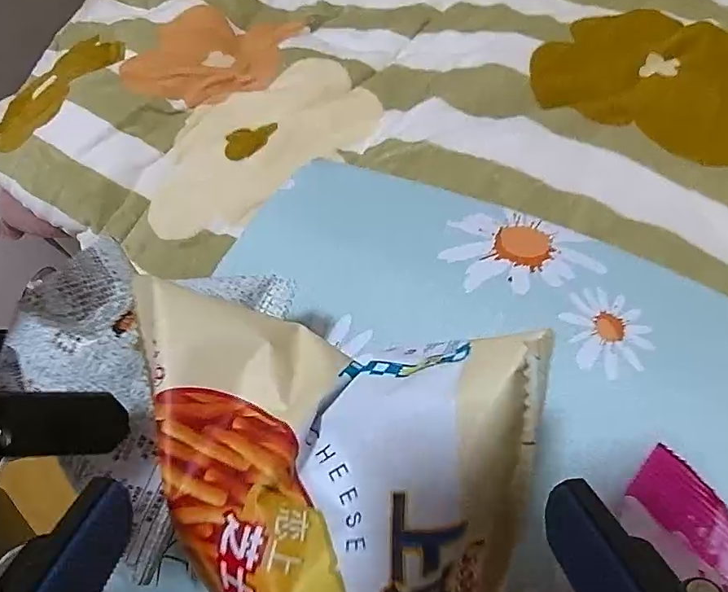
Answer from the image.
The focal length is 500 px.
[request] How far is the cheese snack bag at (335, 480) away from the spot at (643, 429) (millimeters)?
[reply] The distance is about 107 mm.
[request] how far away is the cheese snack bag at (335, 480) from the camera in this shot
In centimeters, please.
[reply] I'd say 10.8 cm.
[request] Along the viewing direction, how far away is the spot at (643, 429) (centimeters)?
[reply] 14.3 cm.
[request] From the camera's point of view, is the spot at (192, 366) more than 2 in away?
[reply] yes
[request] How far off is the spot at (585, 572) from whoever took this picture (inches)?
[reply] 3.2 in, roughly.
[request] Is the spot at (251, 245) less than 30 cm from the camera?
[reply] yes
